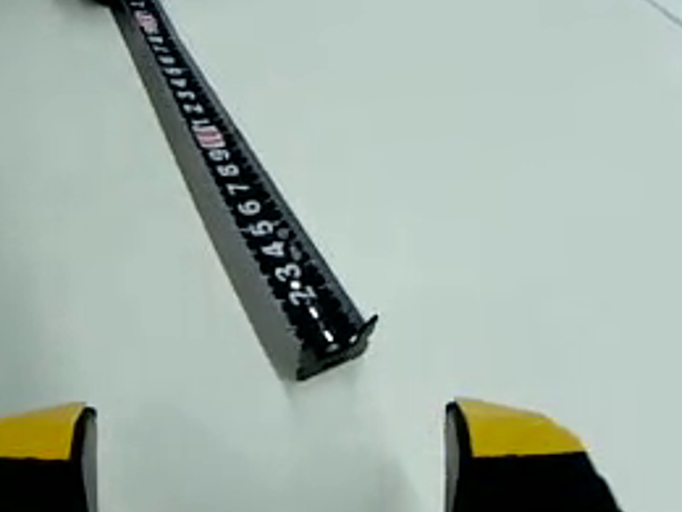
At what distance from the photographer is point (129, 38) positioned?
253mm

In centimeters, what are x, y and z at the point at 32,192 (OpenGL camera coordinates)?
(-12.2, 2.1, -19.6)

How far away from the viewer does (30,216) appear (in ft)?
0.62

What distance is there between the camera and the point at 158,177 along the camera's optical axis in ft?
0.69

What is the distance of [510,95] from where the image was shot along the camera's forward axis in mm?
269

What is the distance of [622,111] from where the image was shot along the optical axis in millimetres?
276

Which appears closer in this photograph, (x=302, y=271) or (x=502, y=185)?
(x=302, y=271)

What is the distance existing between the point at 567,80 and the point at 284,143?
6.71 inches

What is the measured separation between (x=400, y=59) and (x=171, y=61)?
0.12m

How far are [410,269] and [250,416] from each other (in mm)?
78

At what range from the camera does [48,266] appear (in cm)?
18.0

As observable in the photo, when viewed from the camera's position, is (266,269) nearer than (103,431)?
No

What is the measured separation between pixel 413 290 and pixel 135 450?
107 mm

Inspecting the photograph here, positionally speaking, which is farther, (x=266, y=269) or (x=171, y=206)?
(x=171, y=206)

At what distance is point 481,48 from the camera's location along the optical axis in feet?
0.95

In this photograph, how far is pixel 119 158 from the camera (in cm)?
21.3

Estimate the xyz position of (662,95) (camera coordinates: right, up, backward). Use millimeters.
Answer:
(202, 87, -292)

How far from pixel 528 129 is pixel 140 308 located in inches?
7.56

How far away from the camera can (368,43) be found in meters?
0.28

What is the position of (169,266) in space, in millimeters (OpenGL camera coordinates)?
(-60, -5, -189)

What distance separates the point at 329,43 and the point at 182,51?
78 mm

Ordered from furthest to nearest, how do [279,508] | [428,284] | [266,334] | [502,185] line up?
[502,185] > [428,284] > [266,334] > [279,508]

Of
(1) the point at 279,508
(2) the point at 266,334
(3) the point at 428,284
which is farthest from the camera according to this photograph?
(3) the point at 428,284
